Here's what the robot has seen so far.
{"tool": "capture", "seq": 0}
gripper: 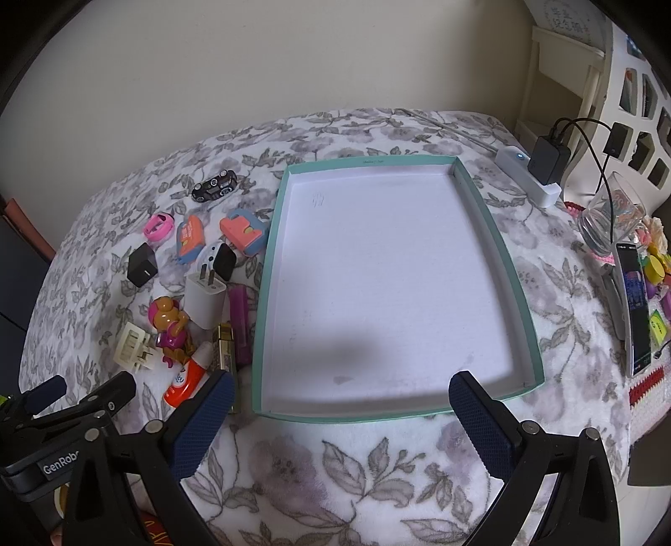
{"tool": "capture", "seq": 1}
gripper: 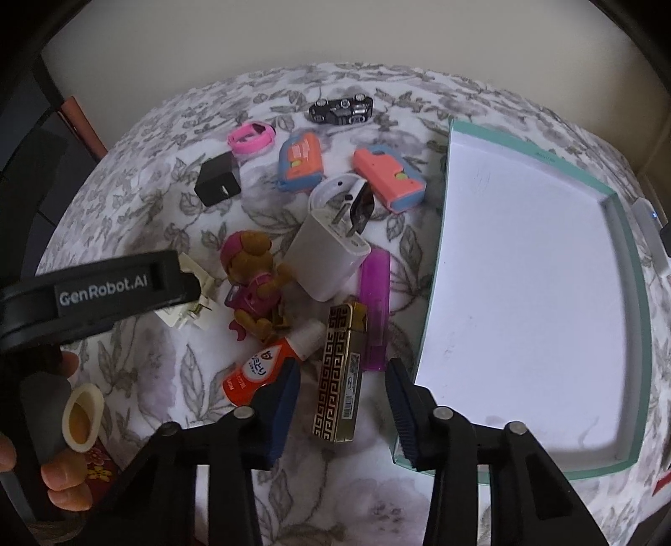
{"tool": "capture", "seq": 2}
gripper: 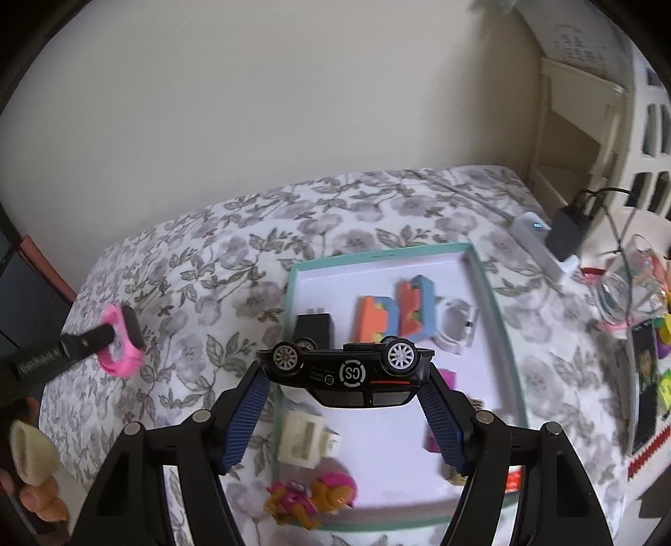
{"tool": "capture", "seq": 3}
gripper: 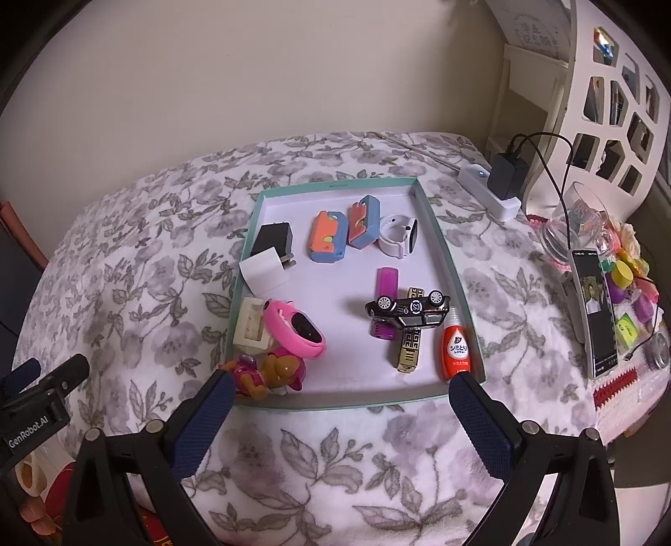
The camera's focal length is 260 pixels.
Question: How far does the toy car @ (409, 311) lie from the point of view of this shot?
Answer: about 8.1 inches

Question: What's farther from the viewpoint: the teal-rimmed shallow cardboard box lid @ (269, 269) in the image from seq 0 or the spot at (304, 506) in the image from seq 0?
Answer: the teal-rimmed shallow cardboard box lid @ (269, 269) in the image from seq 0

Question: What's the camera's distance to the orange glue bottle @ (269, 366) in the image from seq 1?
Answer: about 5.7 inches

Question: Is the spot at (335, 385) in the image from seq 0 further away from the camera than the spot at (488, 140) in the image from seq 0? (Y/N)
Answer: N

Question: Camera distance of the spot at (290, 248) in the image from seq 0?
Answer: about 10.8 inches

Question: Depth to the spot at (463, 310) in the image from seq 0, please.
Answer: about 8.6 inches

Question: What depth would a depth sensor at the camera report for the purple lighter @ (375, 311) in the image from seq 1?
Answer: about 6.3 inches

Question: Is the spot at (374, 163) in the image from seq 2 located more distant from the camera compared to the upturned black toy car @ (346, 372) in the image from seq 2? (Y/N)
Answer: Y

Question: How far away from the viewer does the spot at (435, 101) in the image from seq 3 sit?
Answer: about 17.5 inches

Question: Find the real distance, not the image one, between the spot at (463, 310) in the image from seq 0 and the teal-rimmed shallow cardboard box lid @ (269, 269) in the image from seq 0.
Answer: about 7.3 inches

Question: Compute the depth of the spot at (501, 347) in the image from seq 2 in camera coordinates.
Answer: about 8.9 inches

